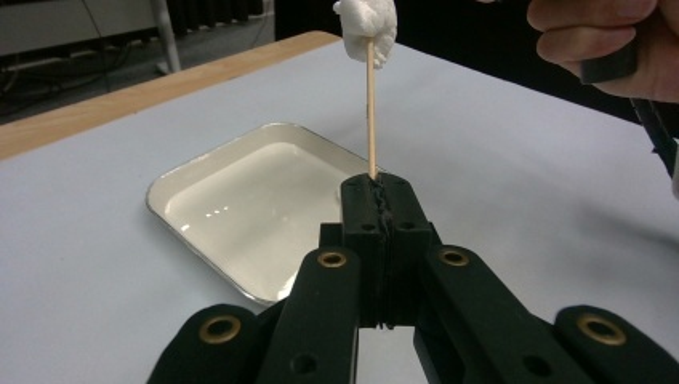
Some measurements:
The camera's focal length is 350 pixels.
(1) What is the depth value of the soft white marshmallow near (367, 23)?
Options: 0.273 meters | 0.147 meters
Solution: 0.147 meters
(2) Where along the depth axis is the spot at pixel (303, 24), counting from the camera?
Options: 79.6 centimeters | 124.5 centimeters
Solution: 124.5 centimeters
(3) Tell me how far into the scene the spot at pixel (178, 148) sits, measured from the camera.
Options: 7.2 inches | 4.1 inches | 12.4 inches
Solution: 12.4 inches
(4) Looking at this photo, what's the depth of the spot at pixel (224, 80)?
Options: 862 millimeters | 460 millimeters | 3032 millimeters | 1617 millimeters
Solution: 460 millimeters
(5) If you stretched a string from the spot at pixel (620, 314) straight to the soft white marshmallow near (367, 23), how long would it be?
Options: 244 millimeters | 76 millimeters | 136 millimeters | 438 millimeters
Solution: 244 millimeters
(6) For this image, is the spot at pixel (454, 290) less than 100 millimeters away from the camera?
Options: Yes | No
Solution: Yes
